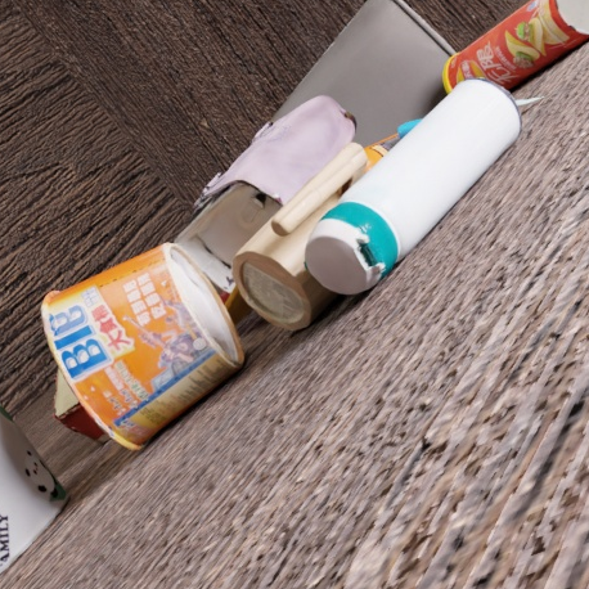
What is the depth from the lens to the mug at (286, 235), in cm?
92.0
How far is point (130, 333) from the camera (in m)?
0.915
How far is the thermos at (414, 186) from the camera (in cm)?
89.6
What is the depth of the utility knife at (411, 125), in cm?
114.4
